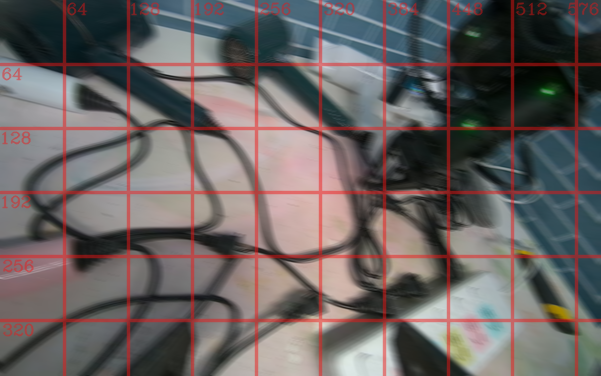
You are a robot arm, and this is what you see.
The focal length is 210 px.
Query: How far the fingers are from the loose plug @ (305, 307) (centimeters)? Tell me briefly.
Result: The loose plug @ (305, 307) sits 12 centimetres from the gripper's fingertips.
